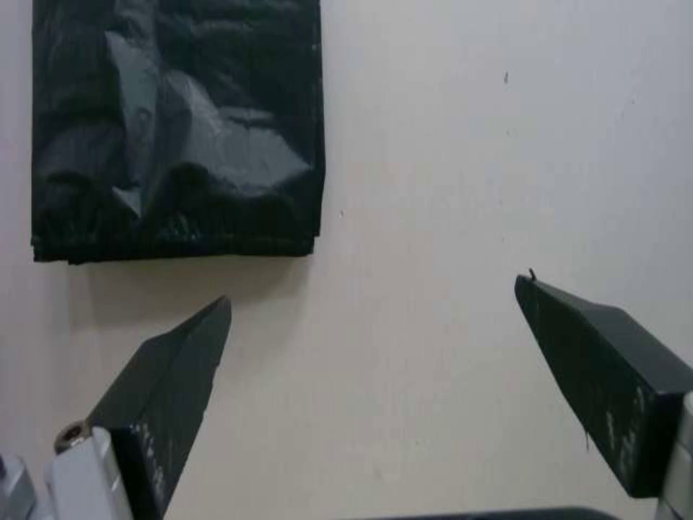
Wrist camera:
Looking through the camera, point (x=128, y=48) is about 39.5 cm away.
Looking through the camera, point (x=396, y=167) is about 50.6 cm away.
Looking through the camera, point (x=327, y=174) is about 49.6 cm away.
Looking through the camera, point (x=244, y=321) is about 50.7 cm away.
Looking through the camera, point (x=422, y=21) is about 48.4 cm away.
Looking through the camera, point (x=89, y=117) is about 39.0 cm away.
